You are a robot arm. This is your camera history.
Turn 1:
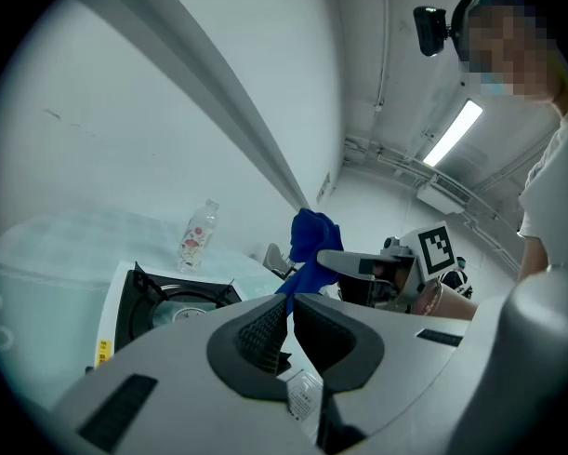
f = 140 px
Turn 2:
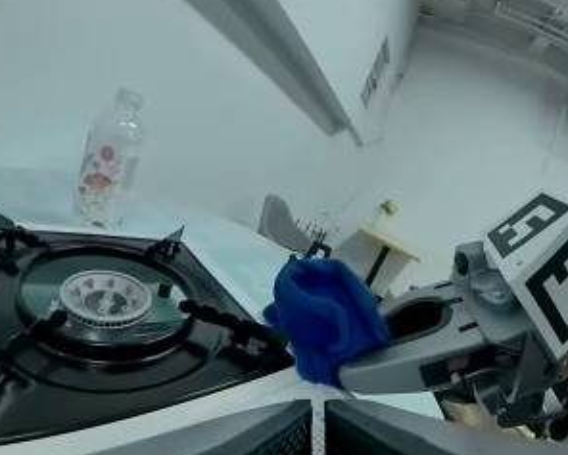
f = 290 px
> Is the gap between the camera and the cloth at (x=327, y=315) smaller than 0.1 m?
No.
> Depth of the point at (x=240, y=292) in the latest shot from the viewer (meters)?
0.3 m.
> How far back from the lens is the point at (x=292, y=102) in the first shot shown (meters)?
0.7 m.
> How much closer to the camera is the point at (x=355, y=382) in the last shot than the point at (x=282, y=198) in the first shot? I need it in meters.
1.4 m.
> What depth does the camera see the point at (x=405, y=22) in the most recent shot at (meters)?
2.2 m.
